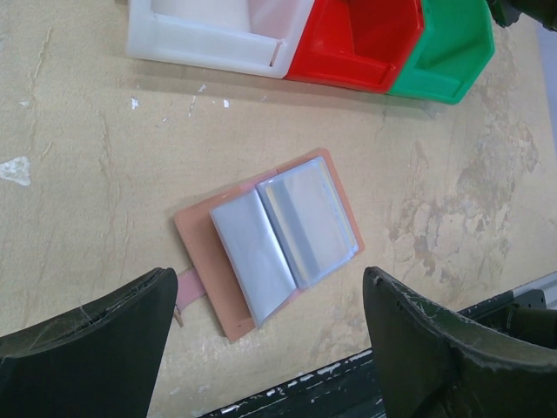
In this picture, how far from the camera is the point at 253,253 in cm? Reply in plain English.

Looks like 27.7 cm.

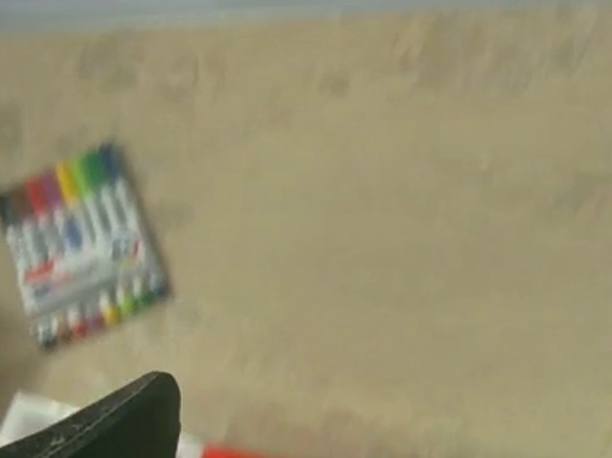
In this picture, how far from the camera is the point at 609,253 in cm? Reply in plain English.

Looks like 48.6 cm.

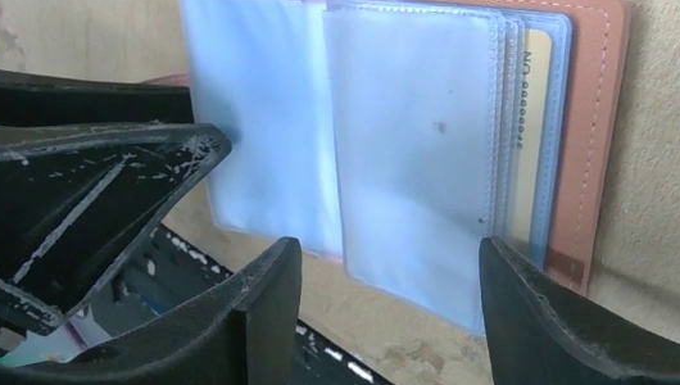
In this picture, how far from the camera is the point at 327,236 in cm? Reply in plain English.

Looks like 20.5 cm.

